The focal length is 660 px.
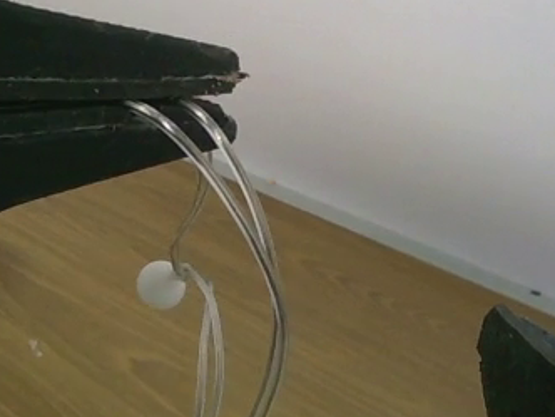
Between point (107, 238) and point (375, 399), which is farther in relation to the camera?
point (107, 238)

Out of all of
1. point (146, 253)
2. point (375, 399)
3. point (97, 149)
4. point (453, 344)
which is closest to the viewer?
point (97, 149)

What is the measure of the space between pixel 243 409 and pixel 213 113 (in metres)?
0.437

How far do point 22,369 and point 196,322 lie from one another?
0.140 meters

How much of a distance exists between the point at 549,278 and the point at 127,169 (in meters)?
0.580

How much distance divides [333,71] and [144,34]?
0.518 meters

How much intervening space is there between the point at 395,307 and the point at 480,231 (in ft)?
0.353

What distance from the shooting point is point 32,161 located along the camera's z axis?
0.224ft

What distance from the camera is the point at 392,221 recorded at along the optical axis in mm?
651

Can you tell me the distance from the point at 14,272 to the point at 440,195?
387 mm

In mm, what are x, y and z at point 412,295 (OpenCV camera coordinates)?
(114, 73, 583)

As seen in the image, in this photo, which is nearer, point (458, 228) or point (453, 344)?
point (453, 344)

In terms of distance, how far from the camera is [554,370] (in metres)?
0.081

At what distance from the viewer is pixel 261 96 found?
640 millimetres

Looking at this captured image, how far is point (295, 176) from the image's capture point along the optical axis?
0.682 m

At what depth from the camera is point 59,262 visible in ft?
1.924

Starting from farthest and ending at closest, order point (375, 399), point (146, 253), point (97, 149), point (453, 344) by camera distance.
point (146, 253), point (453, 344), point (375, 399), point (97, 149)

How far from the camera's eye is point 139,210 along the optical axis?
643mm

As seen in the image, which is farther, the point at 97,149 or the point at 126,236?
the point at 126,236

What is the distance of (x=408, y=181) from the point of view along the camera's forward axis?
2.002 ft

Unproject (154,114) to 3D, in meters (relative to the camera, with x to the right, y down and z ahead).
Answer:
(-0.015, -0.011, 0.078)

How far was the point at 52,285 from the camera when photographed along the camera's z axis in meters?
0.566

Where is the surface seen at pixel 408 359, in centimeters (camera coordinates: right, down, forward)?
(10.1, 11.5, 53.6)
